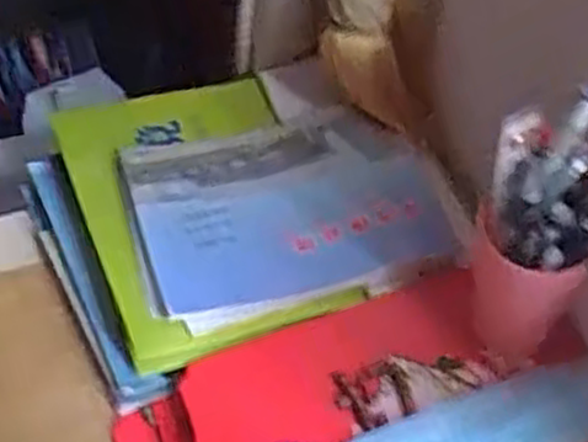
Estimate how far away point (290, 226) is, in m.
0.62
